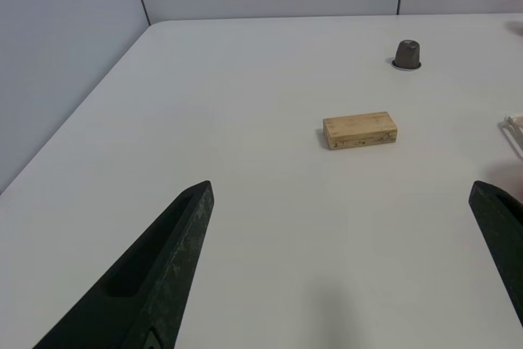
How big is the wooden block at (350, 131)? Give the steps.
Physical size ≈ 6.3 cm
Edges: (324, 134), (396, 126)
Size in pixels = √((396 − 324)² + (134 − 126)²) = 72 px
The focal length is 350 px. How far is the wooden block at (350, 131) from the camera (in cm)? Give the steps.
Distance from the camera = focal length × physical size / size in pixels = 350 × 6.3 / 72 = 30.6 cm
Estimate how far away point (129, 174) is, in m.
0.287
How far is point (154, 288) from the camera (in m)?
0.076
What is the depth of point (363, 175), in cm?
28.0
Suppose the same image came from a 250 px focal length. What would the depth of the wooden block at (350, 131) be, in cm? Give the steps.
Distance from the camera = focal length × physical size / size in pixels = 250 × 6.3 / 72 = 21.9 cm
